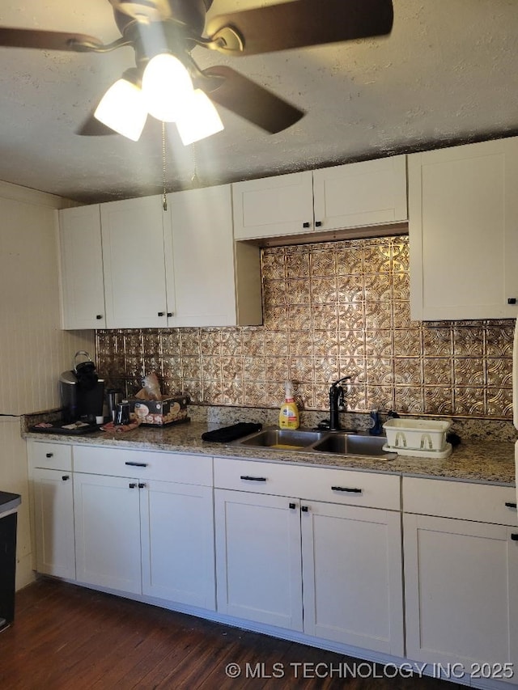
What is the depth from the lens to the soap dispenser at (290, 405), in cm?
283.8
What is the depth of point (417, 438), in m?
2.248
